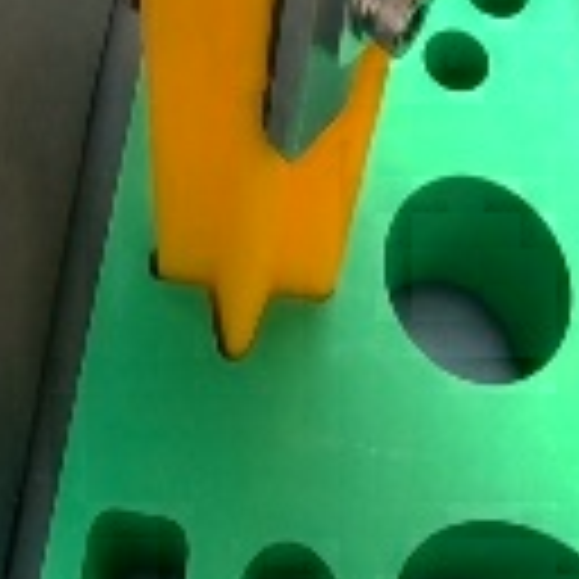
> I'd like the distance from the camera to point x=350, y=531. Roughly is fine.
approx. 175 mm
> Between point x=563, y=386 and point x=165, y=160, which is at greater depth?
point x=563, y=386
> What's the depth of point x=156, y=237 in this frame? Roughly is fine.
approx. 184 mm
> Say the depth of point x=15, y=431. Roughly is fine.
approx. 235 mm
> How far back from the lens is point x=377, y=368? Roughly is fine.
approx. 191 mm
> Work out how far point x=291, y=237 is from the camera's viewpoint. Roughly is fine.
approx. 181 mm
